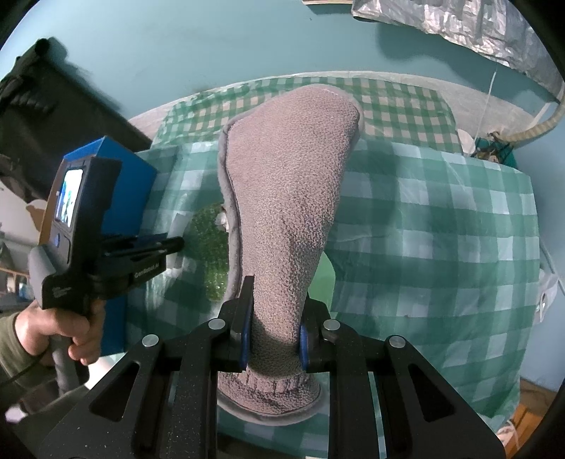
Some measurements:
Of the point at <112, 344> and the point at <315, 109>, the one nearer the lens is the point at <315, 109>.
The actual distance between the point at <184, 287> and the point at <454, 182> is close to 35 cm.
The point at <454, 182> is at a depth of 18 cm.
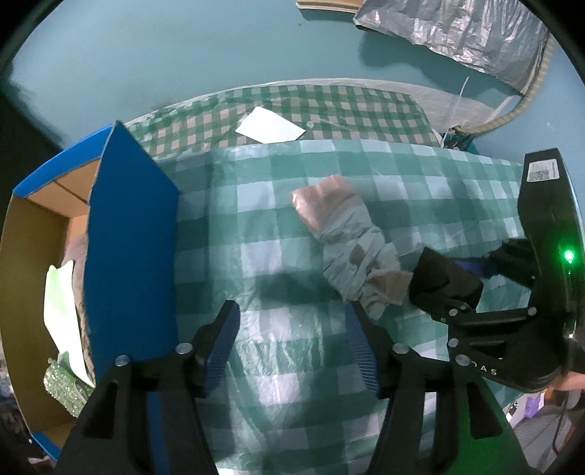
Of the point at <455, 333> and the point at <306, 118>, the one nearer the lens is the point at <455, 333>.
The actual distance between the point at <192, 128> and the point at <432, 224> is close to 74 cm.
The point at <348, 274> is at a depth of 15 cm.
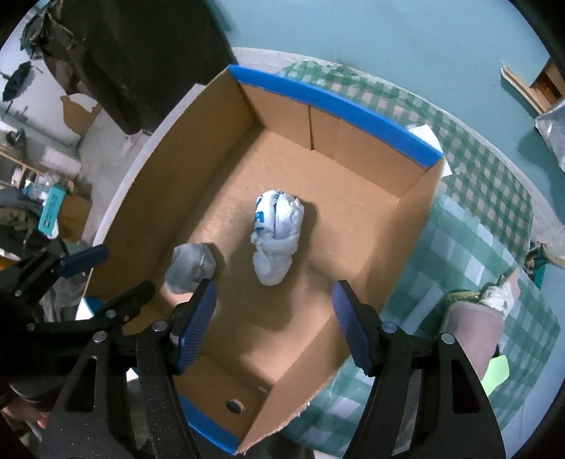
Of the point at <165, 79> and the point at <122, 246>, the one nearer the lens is the point at <122, 246>.
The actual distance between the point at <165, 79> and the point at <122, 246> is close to 72 cm.
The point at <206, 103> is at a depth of 19 cm.
